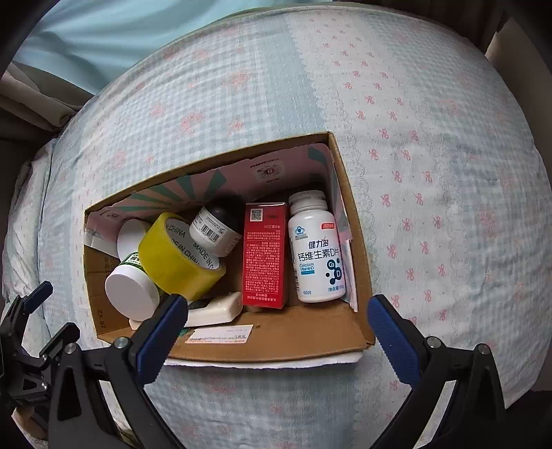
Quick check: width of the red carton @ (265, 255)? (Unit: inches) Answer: Around 1.7 in across.
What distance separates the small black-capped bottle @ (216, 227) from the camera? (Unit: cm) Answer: Estimated at 19.7 cm.
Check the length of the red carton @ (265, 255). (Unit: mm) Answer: Estimated 99 mm.
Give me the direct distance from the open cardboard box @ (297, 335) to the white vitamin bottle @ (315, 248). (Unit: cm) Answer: Approximately 7.3 cm.
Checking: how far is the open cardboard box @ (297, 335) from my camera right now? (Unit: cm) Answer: I'd say 14.9 cm.
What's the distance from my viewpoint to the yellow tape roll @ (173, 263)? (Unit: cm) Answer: The depth is 17.0 cm.
